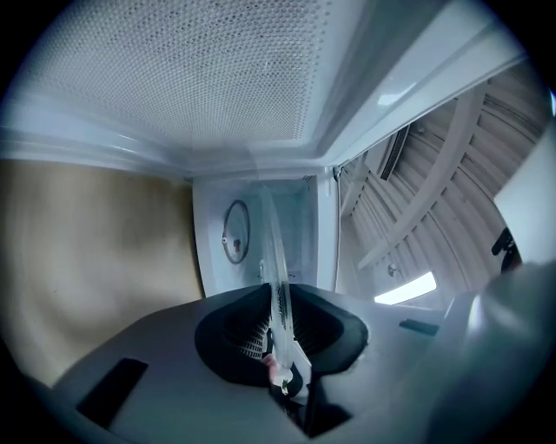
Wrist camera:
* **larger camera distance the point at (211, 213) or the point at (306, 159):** The point at (211, 213).
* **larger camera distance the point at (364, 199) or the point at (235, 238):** The point at (364, 199).
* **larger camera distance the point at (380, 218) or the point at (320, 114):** The point at (380, 218).
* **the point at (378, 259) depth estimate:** 2379 mm.
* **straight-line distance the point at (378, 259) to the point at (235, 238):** 3144 mm.
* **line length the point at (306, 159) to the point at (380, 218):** 3125 mm.
